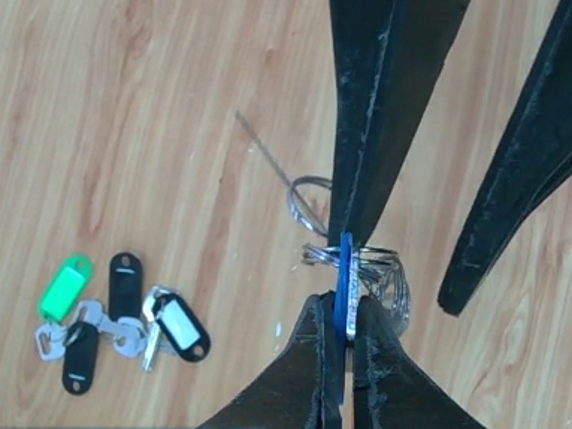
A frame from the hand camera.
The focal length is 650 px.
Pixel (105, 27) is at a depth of 18.7 inches.
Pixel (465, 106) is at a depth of 15.0 inches.
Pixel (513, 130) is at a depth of 4.3 inches.
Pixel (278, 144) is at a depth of 16.4 inches.
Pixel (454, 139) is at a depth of 14.9 inches.
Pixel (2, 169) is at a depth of 19.0 inches.
